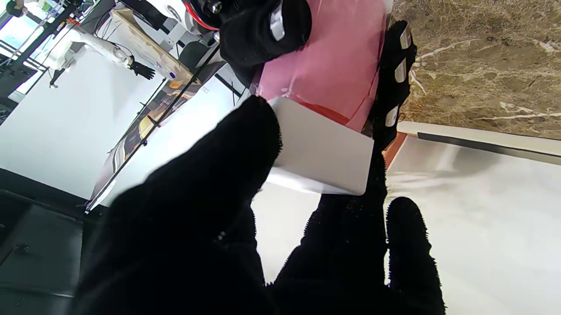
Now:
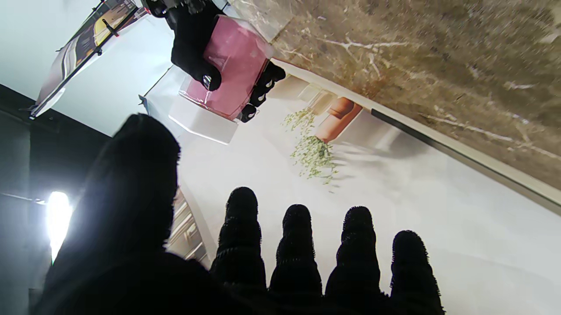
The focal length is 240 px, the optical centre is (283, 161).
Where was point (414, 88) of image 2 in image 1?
[470, 90]
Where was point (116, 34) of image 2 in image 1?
[159, 125]
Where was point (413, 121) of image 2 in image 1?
[474, 131]
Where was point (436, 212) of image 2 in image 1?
[545, 227]
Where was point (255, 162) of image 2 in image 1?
[304, 213]
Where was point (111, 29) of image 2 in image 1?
[154, 122]
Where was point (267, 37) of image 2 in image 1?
hidden
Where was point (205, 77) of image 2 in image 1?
moved
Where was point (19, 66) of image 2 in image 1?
[76, 172]
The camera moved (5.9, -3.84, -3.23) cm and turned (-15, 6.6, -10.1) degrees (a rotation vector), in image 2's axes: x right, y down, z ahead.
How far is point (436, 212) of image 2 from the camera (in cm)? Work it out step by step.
In image 1: (545, 227)
Lens distortion: too large to triangulate
Depth by eye ≈ 51.6 cm
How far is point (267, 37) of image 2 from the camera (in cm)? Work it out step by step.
In image 1: hidden, so can't triangulate
Depth by eye ≈ 74.9 cm
